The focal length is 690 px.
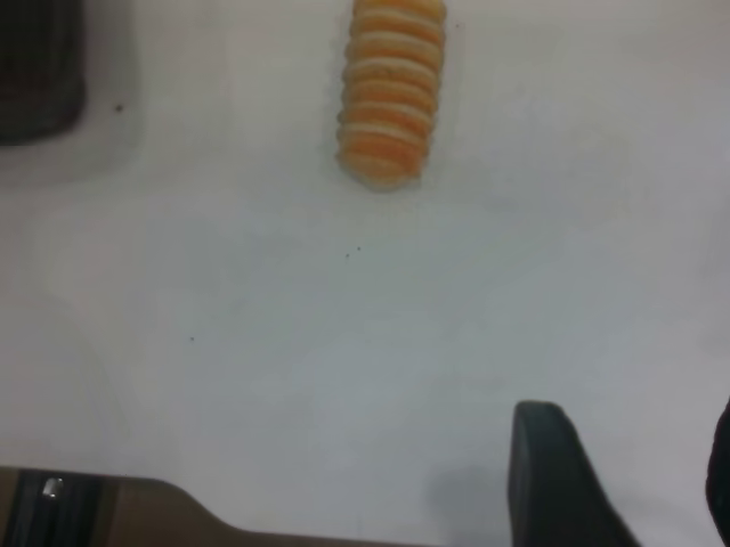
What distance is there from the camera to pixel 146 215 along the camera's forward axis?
45.9 centimetres

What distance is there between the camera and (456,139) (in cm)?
46.6

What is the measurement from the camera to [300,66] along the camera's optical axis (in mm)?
484

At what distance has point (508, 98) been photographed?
0.47 meters

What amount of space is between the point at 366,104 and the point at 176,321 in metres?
0.18

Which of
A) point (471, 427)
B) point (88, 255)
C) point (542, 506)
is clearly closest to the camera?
point (542, 506)

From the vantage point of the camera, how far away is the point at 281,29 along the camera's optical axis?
1.613 feet

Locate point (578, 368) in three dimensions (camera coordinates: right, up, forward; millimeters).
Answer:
(134, -55, 424)

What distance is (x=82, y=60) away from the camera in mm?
489

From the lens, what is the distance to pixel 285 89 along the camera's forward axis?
0.48 meters

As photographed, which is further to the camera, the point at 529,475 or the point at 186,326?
the point at 186,326

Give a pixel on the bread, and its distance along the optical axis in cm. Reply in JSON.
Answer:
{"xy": [391, 97], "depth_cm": 42.6}

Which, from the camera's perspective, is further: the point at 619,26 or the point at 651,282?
the point at 619,26

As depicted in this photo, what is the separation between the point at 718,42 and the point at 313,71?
27.8cm

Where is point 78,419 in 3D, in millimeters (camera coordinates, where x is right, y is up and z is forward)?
(-171, -86, 426)

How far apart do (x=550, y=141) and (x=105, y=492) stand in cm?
35.7

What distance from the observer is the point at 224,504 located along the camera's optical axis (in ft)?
1.35

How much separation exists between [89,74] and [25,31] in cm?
4.9
